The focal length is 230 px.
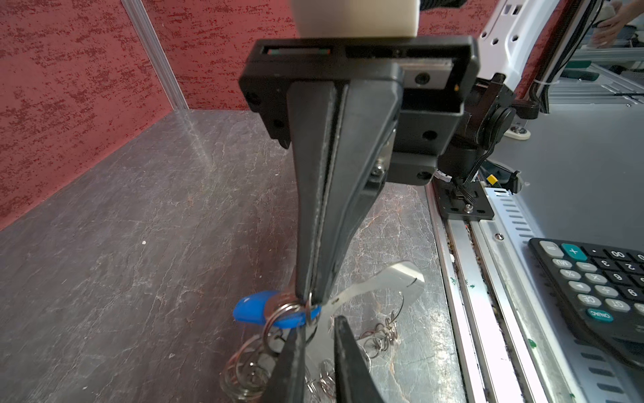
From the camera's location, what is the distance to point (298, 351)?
0.247 feet

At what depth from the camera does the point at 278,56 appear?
0.100 m

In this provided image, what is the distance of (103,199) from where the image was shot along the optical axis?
0.425 meters

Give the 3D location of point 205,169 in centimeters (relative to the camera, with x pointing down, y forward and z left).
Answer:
(-5.9, 47.2, 23.9)

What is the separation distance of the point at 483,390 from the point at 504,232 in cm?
19.1

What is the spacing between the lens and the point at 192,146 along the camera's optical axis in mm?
542

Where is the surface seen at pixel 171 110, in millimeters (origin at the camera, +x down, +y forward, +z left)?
(-276, 750, 491)

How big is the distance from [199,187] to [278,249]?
22.1 cm

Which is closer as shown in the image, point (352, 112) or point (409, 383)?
point (352, 112)

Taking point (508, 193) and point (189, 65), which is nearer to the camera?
point (508, 193)

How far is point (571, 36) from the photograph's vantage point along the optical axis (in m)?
0.467

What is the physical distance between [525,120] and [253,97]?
578 mm

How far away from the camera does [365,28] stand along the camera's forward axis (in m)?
0.092

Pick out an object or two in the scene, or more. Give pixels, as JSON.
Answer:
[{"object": "key", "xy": [251, 310]}]

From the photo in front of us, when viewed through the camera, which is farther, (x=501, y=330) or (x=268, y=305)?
(x=501, y=330)

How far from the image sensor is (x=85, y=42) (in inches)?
20.06

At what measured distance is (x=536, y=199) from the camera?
0.346 meters

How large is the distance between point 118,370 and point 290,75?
0.316 m
